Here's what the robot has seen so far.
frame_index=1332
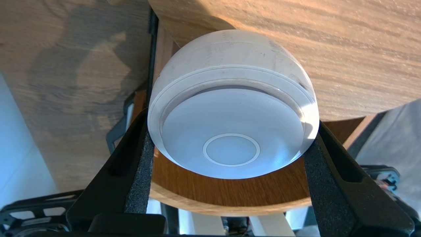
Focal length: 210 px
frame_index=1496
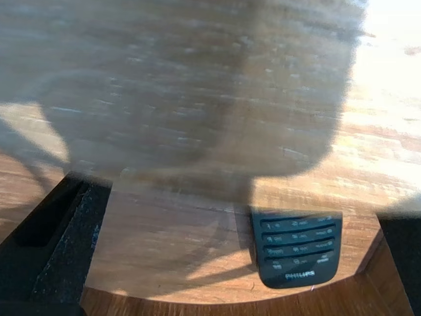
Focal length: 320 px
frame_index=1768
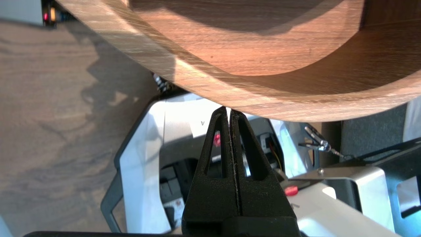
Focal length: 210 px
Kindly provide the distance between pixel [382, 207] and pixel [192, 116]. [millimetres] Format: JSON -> {"value_mm": 349}
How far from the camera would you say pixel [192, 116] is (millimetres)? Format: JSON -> {"value_mm": 455}
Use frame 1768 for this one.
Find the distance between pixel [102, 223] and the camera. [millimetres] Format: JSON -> {"value_mm": 739}
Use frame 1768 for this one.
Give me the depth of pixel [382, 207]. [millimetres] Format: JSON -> {"value_mm": 308}
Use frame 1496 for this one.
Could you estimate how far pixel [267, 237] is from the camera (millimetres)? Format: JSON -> {"value_mm": 168}
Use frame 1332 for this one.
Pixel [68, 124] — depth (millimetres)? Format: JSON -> {"value_mm": 830}
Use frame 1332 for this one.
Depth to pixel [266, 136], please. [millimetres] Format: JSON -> {"value_mm": 95}
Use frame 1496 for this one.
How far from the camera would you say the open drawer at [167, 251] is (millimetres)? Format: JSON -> {"value_mm": 195}
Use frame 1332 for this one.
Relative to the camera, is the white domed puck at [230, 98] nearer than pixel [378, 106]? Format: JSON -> {"value": true}
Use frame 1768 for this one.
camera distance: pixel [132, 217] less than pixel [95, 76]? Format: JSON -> {"value": true}
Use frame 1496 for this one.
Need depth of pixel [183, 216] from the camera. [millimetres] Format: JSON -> {"value_mm": 185}
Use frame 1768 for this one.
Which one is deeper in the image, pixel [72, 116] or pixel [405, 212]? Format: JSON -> {"value": "pixel [72, 116]"}
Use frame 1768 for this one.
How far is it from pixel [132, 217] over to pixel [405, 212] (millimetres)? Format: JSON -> {"value_mm": 522}
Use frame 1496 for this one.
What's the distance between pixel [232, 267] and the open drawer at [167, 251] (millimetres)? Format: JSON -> {"value_mm": 43}
